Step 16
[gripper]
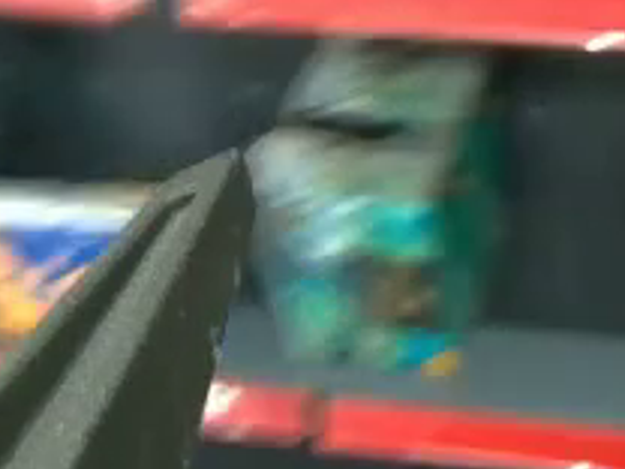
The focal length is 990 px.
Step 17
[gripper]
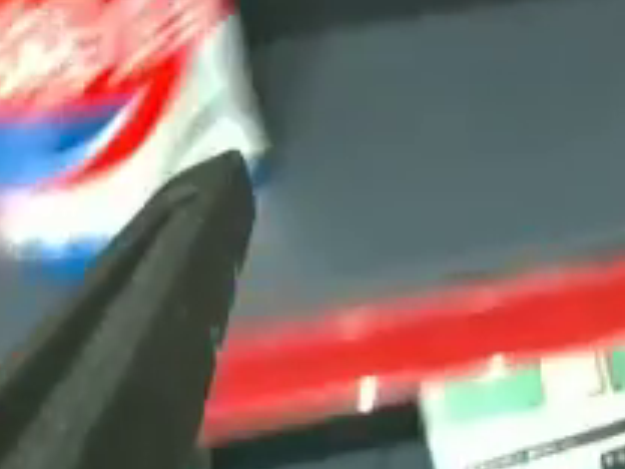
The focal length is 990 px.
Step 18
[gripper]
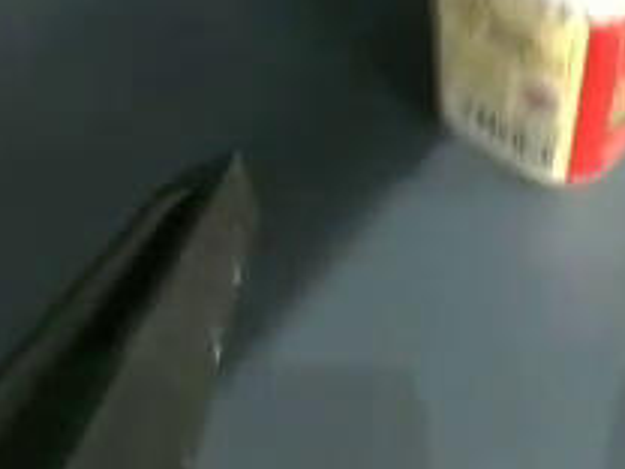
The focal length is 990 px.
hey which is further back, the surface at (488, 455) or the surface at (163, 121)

the surface at (163, 121)

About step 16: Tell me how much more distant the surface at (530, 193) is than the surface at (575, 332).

~12.9 cm

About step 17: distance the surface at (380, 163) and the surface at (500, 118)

~5.3 cm

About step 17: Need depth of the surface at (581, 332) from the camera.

~37.3 cm

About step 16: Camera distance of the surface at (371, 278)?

~76.3 cm

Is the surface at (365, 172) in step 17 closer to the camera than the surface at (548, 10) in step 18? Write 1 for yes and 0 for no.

0

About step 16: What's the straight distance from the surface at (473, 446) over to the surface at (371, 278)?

~16.0 cm

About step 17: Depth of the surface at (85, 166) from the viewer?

~36.5 cm

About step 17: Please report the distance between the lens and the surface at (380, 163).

~40.3 cm

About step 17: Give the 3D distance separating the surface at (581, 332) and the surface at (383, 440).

~41.4 cm

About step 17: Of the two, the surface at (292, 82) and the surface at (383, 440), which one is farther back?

the surface at (383, 440)

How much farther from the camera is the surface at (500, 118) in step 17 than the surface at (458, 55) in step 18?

16.6 cm

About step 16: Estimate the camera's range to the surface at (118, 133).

~109.9 cm

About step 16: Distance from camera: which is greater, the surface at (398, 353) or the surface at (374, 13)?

the surface at (398, 353)

